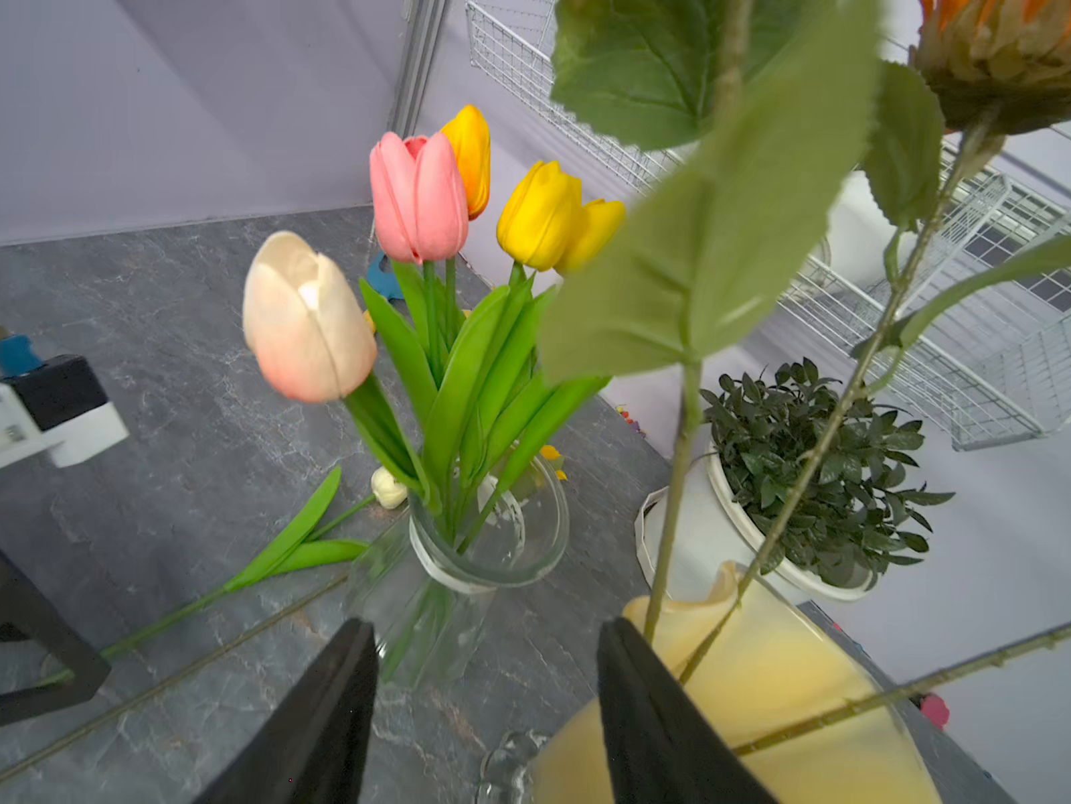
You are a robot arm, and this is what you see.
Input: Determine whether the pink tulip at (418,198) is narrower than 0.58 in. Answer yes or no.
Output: No
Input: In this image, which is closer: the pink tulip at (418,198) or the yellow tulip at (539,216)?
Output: pink tulip
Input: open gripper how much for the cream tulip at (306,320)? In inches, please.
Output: 1.3
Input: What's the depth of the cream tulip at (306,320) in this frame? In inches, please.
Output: 4.8
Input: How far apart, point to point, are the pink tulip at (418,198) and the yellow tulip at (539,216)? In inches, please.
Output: 2.8
